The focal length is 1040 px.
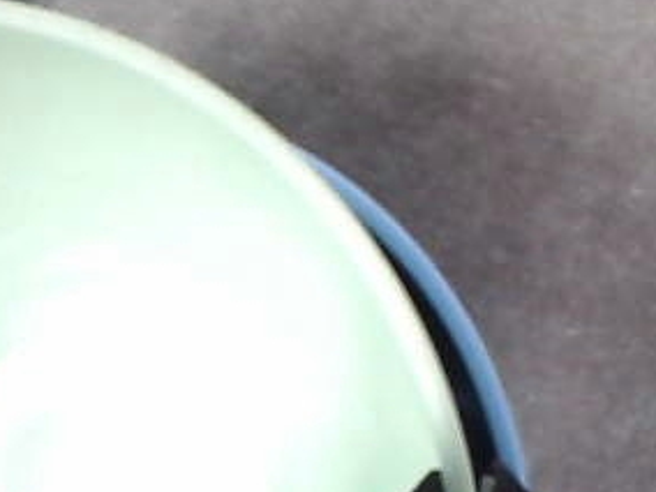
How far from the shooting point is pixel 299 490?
0.16 m

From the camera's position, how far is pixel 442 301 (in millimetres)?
157

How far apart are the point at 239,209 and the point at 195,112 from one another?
20 millimetres

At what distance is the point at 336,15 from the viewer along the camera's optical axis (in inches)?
8.38

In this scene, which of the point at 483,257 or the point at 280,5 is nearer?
the point at 483,257

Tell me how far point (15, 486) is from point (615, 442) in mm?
100

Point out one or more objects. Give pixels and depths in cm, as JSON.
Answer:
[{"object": "blue bowl", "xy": [465, 359], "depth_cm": 14.9}]

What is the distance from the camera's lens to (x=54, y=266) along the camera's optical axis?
167mm

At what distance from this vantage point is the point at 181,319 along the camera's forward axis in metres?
0.17

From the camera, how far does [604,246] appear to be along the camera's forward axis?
0.606 ft

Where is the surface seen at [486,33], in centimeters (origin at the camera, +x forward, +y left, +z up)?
(20.1, -3.1, 4.1)

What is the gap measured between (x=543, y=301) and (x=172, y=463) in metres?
0.07

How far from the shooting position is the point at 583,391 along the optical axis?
0.594 ft

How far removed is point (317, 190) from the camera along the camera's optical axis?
12.0 centimetres

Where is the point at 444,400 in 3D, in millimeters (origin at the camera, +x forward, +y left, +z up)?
(115, -13, -17)

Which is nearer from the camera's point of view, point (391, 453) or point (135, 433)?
point (391, 453)

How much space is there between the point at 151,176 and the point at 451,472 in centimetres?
6.2

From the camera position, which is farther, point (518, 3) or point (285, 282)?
point (518, 3)
